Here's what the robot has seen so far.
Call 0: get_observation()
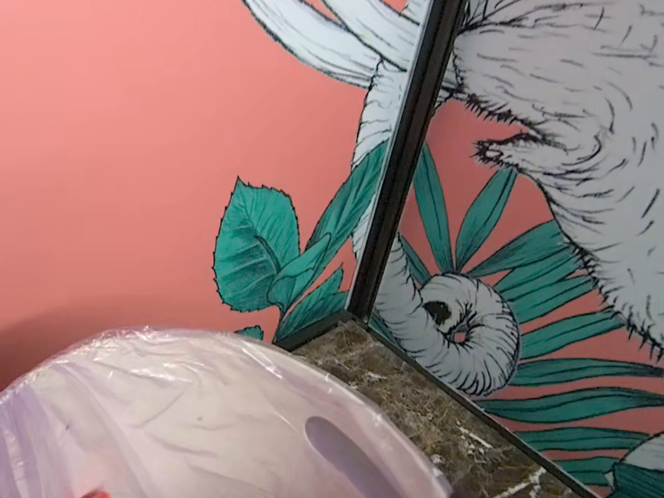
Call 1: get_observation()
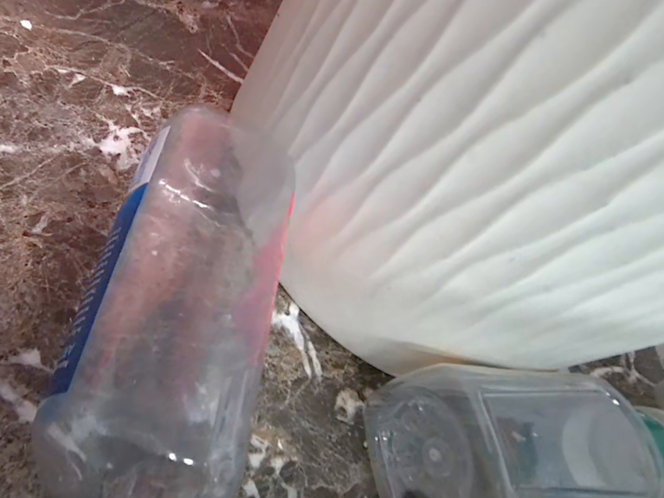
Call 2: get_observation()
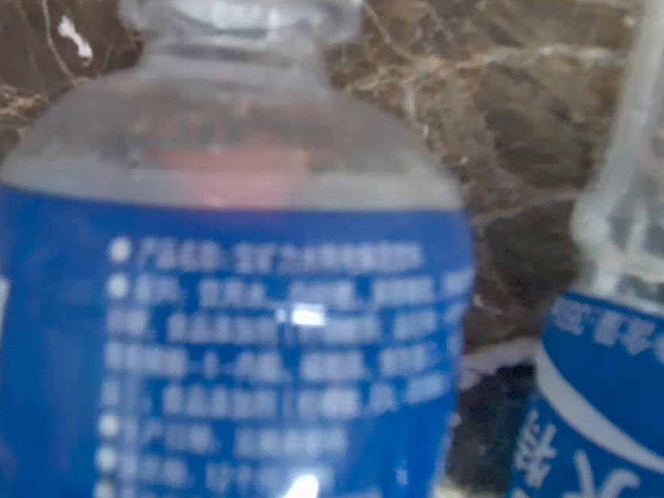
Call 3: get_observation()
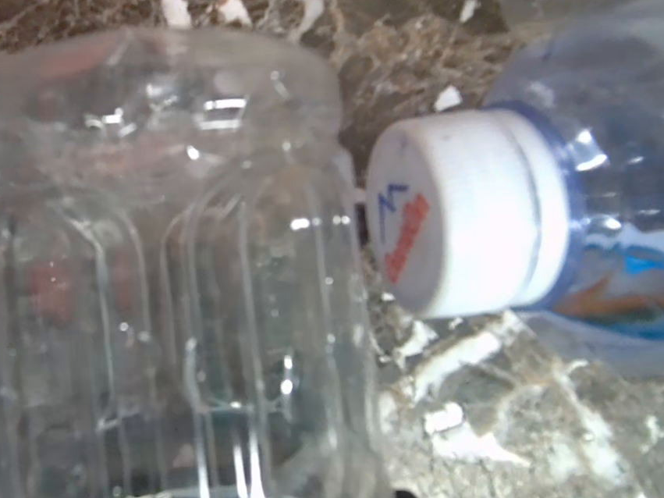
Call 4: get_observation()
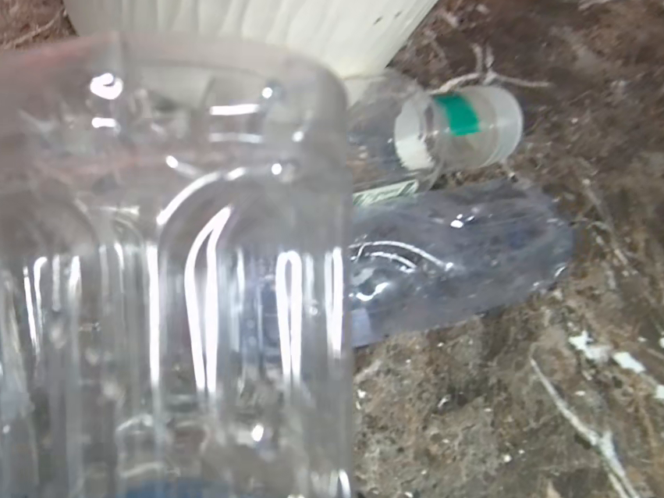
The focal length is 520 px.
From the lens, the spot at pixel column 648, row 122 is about 42.2 centimeters away.
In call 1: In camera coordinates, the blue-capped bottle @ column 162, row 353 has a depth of 15.5 centimeters.
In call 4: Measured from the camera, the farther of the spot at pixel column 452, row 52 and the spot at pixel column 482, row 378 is the spot at pixel column 452, row 52.
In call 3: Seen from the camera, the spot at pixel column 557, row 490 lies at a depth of 13.7 centimeters.
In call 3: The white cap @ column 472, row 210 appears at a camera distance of 8.4 centimeters.
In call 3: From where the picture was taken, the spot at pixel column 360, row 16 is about 12.5 centimeters away.
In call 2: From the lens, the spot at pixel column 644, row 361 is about 8.3 centimeters away.
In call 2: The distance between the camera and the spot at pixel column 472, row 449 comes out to 12.3 centimeters.
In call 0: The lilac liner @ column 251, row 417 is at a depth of 36.9 centimeters.
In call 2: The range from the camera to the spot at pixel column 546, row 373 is 9.7 centimeters.
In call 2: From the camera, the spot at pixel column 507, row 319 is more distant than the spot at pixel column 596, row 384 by 3.5 centimeters.
